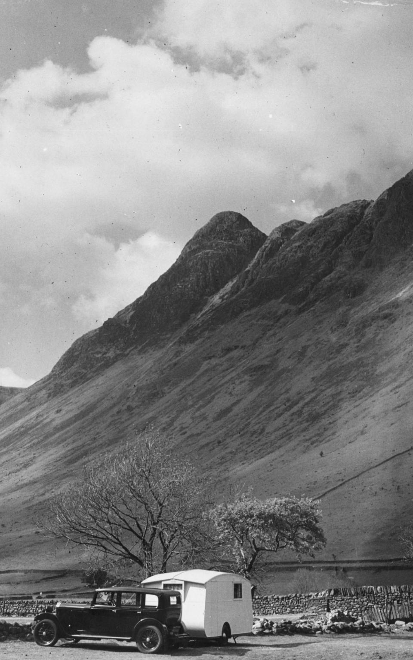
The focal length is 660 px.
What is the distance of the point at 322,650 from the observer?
25.6 m

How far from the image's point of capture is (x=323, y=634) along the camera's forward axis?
3488cm

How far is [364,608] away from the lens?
4469 cm

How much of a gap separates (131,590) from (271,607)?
94.8 feet

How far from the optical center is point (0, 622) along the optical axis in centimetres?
2878

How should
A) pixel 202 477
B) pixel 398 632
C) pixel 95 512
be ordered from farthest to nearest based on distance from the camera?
1. pixel 202 477
2. pixel 95 512
3. pixel 398 632

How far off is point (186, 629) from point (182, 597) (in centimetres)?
126

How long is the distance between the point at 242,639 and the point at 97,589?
976 centimetres

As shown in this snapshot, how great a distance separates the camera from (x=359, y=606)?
149 feet

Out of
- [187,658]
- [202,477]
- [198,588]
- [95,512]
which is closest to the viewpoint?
[187,658]

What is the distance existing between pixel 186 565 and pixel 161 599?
26.0m

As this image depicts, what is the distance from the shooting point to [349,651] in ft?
82.3

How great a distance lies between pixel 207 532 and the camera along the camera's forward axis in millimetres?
51094

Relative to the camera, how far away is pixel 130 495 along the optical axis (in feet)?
154

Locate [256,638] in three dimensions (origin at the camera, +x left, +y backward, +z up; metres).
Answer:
(-2.51, -33.03, -15.50)

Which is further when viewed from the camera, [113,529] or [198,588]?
[113,529]

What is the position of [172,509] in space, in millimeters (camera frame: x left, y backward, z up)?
(2393, -46094, -12567)

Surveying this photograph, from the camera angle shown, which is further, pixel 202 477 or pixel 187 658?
pixel 202 477

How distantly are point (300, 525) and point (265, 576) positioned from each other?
13.4 meters

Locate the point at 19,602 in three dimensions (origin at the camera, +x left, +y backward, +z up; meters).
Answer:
(14.49, -51.06, -21.16)

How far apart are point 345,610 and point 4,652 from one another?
27.3m

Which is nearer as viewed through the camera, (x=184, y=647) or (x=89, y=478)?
(x=184, y=647)

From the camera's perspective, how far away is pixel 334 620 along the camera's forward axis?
38.0m
